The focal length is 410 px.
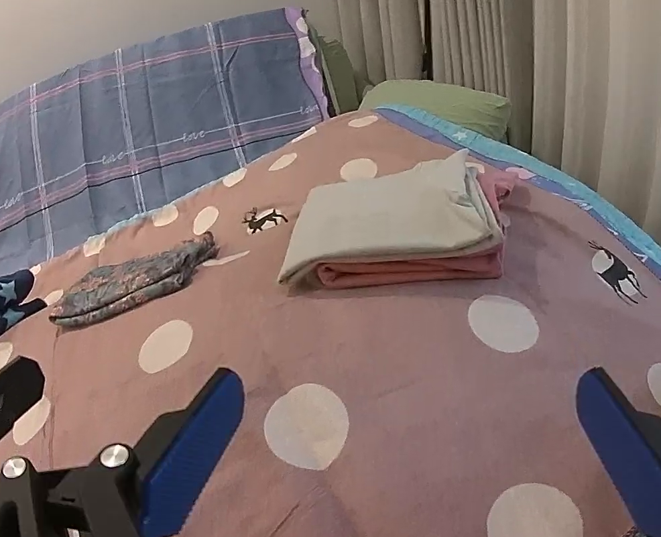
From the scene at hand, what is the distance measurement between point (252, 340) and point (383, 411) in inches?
5.55

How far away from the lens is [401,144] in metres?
0.775

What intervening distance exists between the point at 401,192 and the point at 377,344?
0.651 feet

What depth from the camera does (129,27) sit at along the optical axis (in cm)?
110.6

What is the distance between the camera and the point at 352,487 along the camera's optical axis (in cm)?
25.1

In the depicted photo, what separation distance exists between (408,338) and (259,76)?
1.094 metres

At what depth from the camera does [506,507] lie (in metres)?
0.224

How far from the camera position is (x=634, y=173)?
73.3 cm

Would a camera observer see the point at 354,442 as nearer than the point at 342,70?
Yes

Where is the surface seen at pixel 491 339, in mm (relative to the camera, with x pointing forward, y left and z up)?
(338, -139, -64)

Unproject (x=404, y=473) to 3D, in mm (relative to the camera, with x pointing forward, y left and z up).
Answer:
(254, -45, -141)

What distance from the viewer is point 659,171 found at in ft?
2.186

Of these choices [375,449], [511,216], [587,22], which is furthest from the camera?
[587,22]

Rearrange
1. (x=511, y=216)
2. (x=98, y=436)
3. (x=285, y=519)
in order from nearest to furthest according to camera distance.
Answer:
1. (x=285, y=519)
2. (x=98, y=436)
3. (x=511, y=216)

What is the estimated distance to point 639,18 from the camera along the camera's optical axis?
1.807ft

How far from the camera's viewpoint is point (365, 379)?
319 mm

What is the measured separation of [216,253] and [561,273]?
505mm

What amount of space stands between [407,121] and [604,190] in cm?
50.9

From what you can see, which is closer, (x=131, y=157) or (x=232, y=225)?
(x=232, y=225)

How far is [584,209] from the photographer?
1.705ft

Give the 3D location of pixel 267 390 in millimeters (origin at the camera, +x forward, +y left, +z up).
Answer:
(324, 54, -99)

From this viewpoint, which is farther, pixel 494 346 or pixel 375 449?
pixel 494 346

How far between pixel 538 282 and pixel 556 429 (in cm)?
17.7
